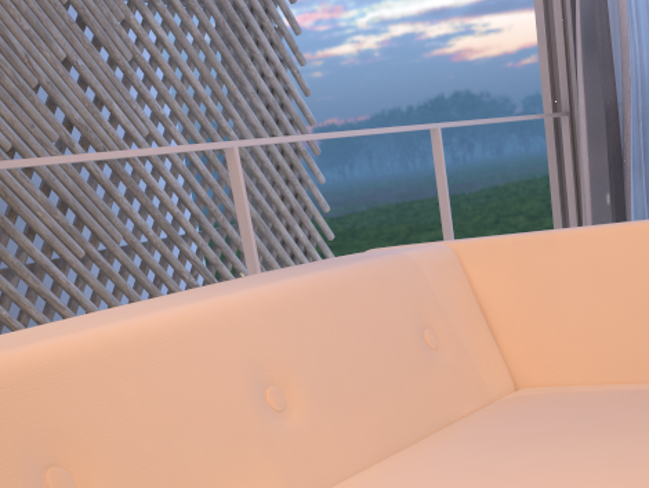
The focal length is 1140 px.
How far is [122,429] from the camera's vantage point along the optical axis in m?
0.75

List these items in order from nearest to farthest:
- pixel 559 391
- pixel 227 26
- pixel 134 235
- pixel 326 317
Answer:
pixel 326 317 → pixel 559 391 → pixel 134 235 → pixel 227 26

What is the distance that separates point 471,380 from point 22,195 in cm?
267

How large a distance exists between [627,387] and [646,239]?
0.13 meters

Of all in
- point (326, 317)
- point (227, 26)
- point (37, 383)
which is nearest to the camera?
point (37, 383)

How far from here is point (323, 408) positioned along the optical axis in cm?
92

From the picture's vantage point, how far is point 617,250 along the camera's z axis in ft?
3.58

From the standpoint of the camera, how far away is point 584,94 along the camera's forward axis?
2.46 meters

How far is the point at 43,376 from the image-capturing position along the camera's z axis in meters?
0.73

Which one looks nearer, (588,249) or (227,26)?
(588,249)

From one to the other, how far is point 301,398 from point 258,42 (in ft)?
13.3

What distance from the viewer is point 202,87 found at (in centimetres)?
444

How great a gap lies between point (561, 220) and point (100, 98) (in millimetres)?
1838

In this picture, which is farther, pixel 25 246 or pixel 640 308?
pixel 25 246

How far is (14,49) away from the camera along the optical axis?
365 centimetres

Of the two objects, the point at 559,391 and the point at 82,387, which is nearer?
the point at 82,387

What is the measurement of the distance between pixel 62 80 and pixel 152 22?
21.5 inches

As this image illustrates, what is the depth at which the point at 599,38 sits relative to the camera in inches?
97.6

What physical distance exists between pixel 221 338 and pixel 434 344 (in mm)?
278

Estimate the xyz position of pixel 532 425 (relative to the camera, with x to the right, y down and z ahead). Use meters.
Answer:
(0.17, 0.14, 0.93)

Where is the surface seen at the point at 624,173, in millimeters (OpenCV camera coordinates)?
(634, -143, 2533)

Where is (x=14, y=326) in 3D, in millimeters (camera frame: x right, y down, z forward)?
(-880, 246, 3434)

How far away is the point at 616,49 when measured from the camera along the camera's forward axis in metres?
2.57
